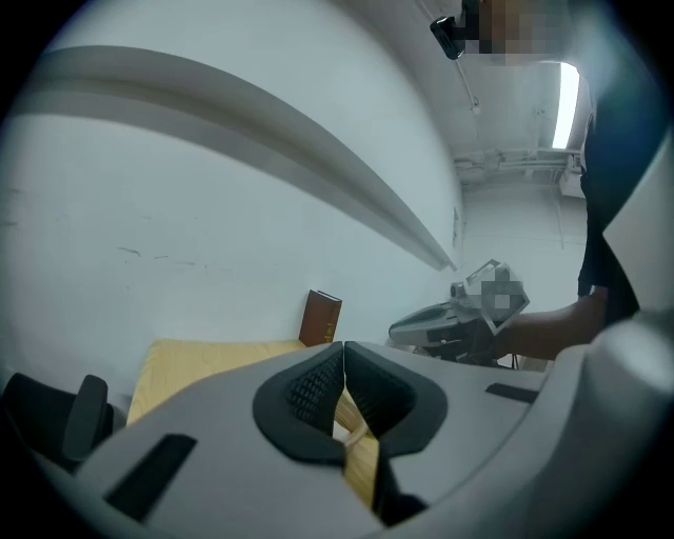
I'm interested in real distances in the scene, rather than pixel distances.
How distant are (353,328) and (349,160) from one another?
0.834 meters

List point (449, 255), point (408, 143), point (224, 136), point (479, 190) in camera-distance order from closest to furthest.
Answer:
point (224, 136) → point (408, 143) → point (449, 255) → point (479, 190)

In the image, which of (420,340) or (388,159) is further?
(388,159)

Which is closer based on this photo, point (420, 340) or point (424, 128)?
point (420, 340)

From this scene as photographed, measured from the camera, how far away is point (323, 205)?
25.34 inches

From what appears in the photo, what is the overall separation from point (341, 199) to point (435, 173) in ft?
3.674

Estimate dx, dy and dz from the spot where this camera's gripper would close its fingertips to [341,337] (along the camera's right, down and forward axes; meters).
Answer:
(0.005, 0.327, 0.699)

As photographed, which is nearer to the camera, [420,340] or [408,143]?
[420,340]

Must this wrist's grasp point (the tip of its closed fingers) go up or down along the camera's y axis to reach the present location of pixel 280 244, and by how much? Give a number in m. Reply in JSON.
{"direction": "up", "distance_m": 0.131}

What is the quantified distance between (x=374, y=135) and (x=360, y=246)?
0.542m

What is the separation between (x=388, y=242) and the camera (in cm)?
101.2

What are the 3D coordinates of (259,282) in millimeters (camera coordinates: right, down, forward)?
(-270, 54, 505)

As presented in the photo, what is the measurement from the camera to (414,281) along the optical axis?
139.5 cm

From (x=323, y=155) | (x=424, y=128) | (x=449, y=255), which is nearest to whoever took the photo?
(x=323, y=155)

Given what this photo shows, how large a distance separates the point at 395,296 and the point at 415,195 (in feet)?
2.394

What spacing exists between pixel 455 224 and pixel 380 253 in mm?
1747

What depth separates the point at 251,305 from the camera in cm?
49.2

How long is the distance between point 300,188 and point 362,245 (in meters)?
0.432

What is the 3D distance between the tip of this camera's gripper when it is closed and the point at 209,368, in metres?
0.435

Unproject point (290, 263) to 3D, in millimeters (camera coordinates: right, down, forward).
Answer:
(-182, -11, 574)

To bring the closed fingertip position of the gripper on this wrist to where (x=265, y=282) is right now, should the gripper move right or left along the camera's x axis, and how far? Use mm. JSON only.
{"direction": "left", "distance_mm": 262}

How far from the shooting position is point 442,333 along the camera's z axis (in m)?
0.177

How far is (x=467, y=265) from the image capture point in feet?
7.675

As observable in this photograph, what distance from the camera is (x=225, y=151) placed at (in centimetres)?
36.3

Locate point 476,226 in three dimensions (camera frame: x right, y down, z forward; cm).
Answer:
(245.0, -71.3, 227.8)

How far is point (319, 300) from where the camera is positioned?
0.581 meters

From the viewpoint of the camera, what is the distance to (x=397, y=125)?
2.317ft
